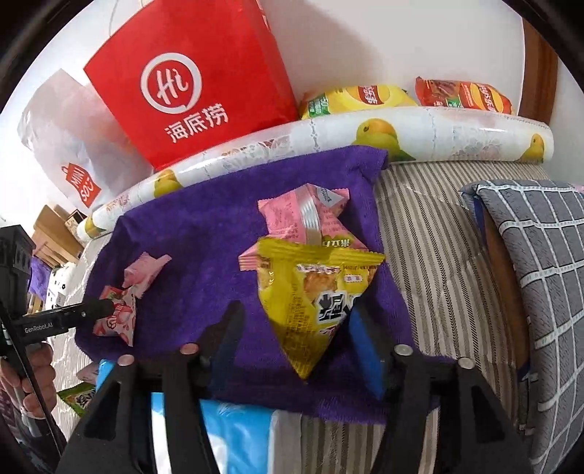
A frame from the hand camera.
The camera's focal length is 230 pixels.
Camera distance of the yellow packet near (x=314, y=299)?
Answer:
approximately 10.1 cm
Which object lies further away from the lens, pixel (x=333, y=424) or pixel (x=125, y=222)?
Answer:
pixel (x=125, y=222)
Is pixel (x=443, y=162) in excess of 9.8 cm from the lens? Reply YES or NO.
Answer:
YES
